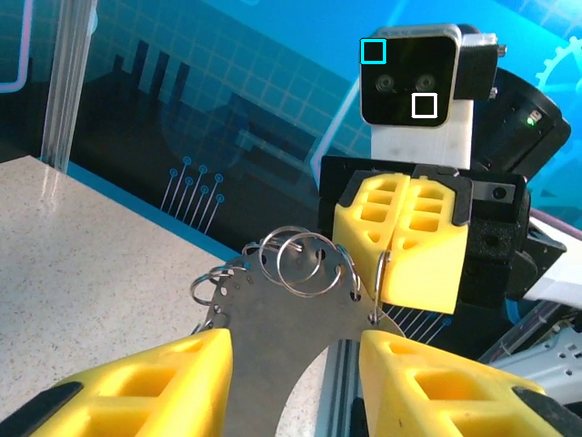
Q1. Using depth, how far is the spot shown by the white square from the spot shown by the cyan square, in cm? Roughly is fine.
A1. 3cm.

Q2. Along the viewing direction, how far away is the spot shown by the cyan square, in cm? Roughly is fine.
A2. 16cm.

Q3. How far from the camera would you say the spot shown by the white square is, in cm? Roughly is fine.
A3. 17cm.

